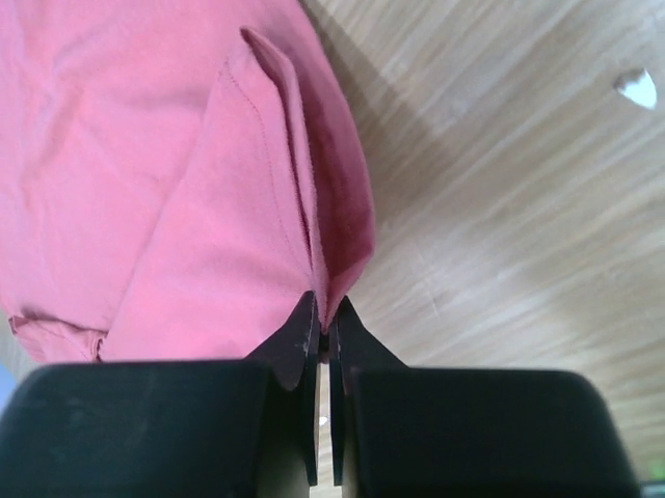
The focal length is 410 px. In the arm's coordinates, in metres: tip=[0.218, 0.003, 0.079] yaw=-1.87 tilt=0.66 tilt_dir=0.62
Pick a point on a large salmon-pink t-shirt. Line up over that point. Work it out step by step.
Large salmon-pink t-shirt: pixel (157, 187)
Where the gripper would land: (400, 231)
Error right in the picture ≈ -0.178 m
Error up in the picture ≈ -0.010 m (measured parallel to the ground, though from here the point appears above the landing spot)
Picture right, in the arm's axes = (cos(yaw), sin(yaw)) = (cos(-1.87), sin(-1.87)) = (-0.295, -0.956)
Picture up, in the arm's axes = (-sin(yaw), cos(yaw)) = (0.956, -0.295)
Move = error right × picture right + error up × picture up = -0.178 × (-0.295, -0.956) + (-0.010) × (0.956, -0.295) = (0.043, 0.173) m
New position = tip + move = (0.218, 0.003) + (0.043, 0.173) = (0.261, 0.176) m
Length of the move = √(0.043² + 0.173²) = 0.178 m
Lined up to begin with (within 0.02 m)? 0.178 ≥ 0.02, so no
